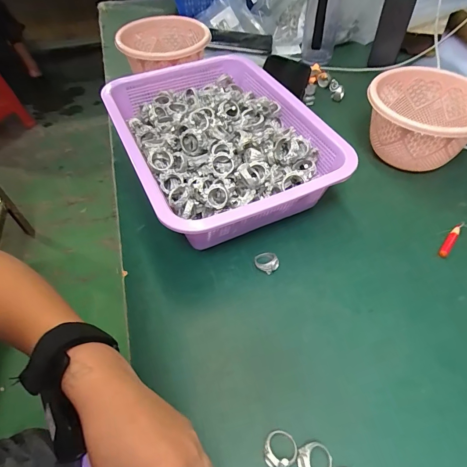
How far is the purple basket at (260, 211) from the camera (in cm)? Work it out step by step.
Edges: (158, 220), (339, 135)
True size parallel to the image plane ≈ 26.2 cm
Size in pixels = √((339 − 158)² + (220 − 135)²) = 200 px
Focal length ≈ 340 px
Distance = focal length × true size ÷ size in pixels = 340 × 26.2 ÷ 200 = 44.5 cm
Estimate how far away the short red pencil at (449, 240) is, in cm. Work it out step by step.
Edges: (461, 223), (441, 258)
True size parallel to the image plane ≈ 4.6 cm
Size in pixels = √((461 − 441)² + (258 − 223)²) = 40 px
Distance = focal length × true size ÷ size in pixels = 340 × 4.6 ÷ 40 = 39.1 cm
